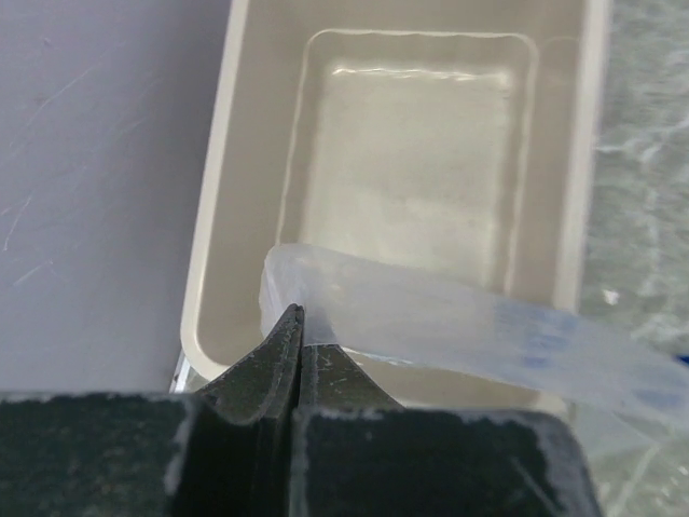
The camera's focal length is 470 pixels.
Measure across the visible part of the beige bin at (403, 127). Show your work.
True span ≈ 21.5 cm
Edge pixels: (202, 188), (589, 188)
Span in pixels = 589 - 202 = 387 px
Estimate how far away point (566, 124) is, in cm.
25.5
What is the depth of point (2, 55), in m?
0.223
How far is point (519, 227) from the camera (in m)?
0.372
